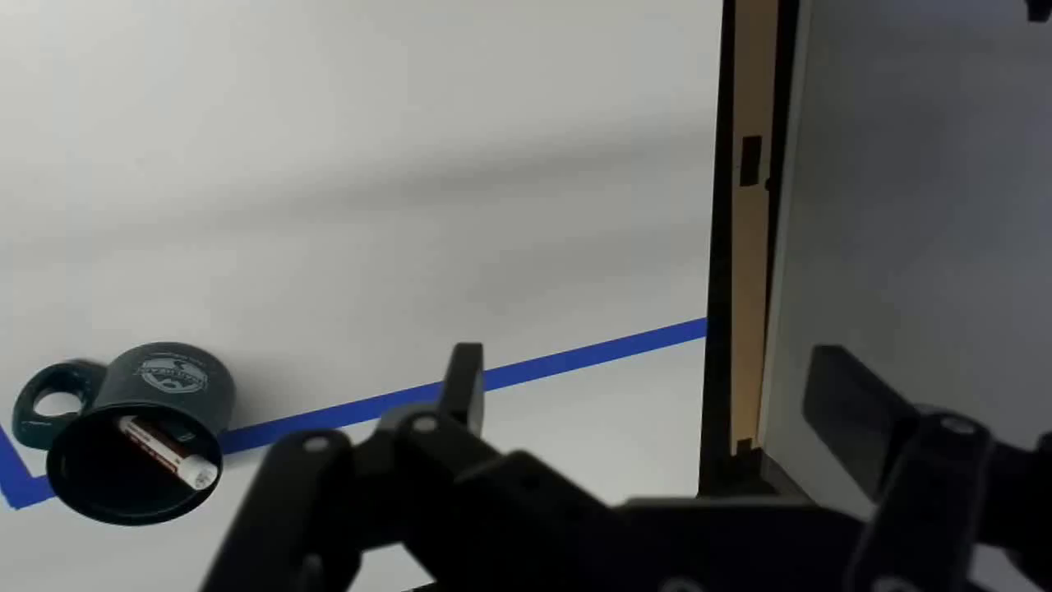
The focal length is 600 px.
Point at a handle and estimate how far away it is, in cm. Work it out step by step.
Location: (71, 376)
Edges: (15, 438), (89, 362)
Span in the image = √((89 - 15)² + (438 - 362)²) = 106 px
Actual span ≈ 7.2 cm
Distance from the camera = focal length · actual span / span in the image = 600 · 7.2 / 106 = 40.8 cm
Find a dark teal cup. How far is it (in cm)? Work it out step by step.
Location: (166, 383)
Edges: (113, 360), (148, 523)
Span in the image = √((148 - 113)² + (523 - 360)²) = 167 px
Actual span ≈ 12.1 cm
Distance from the camera = focal length · actual span / span in the image = 600 · 12.1 / 167 = 43.5 cm
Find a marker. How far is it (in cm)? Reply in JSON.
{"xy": [191, 467], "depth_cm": 41.1}
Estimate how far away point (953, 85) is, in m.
1.033
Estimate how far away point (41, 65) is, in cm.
37.8
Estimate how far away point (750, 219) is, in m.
1.550
